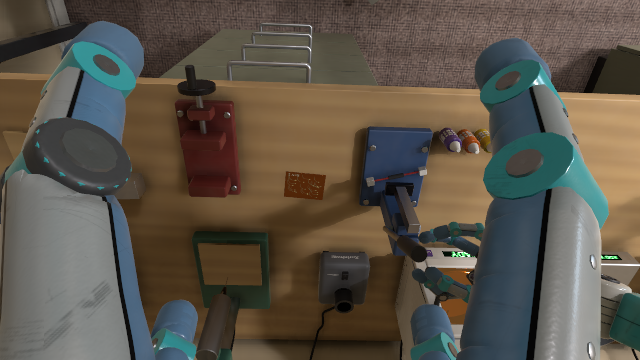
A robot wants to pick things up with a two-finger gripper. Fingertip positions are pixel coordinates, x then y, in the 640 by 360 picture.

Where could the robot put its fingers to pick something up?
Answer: [[447, 159], [456, 124]]

